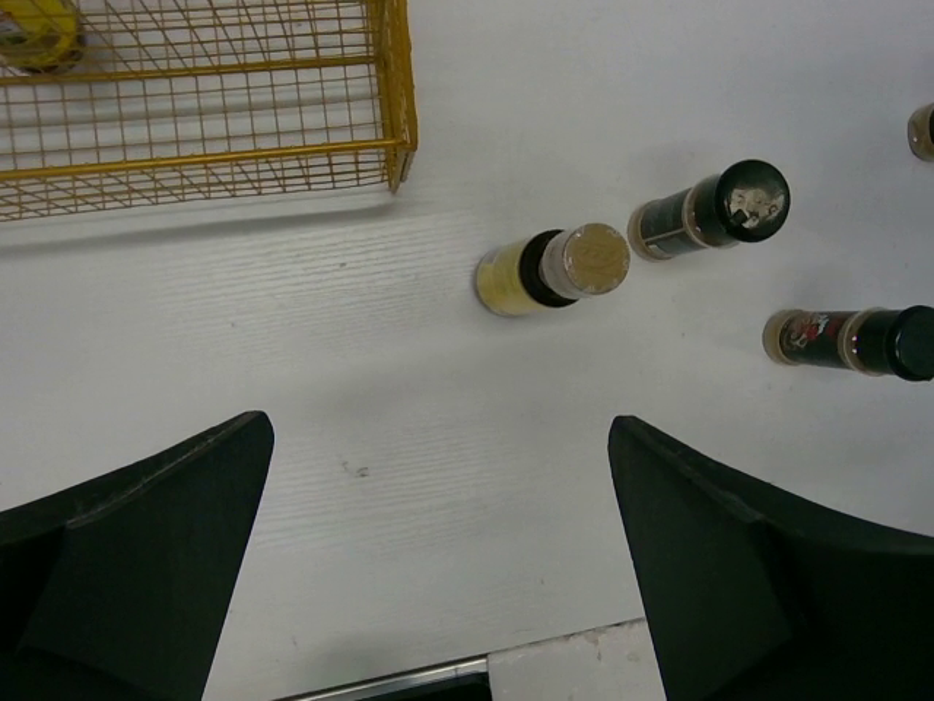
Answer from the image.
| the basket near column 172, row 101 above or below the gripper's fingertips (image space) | above |
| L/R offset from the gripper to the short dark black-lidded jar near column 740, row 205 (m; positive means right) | 0.14 |
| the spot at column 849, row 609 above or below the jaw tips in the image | below |
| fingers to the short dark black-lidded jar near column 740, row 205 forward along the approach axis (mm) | 153 |
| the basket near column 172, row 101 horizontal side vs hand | left |
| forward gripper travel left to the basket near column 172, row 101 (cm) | 24 |
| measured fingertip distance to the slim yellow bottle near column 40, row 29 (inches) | 11 |
